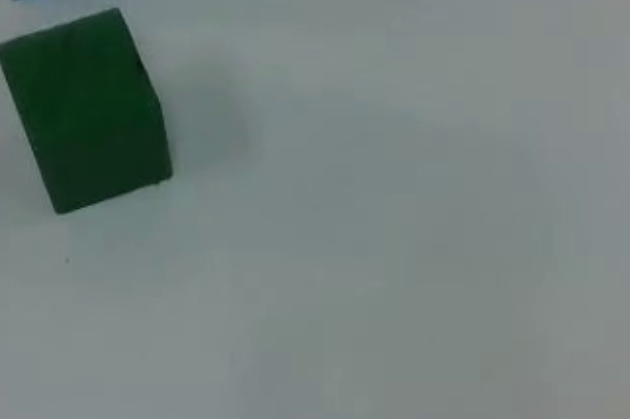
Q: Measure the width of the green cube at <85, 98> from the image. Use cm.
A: about 4.7 cm
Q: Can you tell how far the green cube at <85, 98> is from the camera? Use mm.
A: about 430 mm
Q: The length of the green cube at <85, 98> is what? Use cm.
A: about 6.7 cm
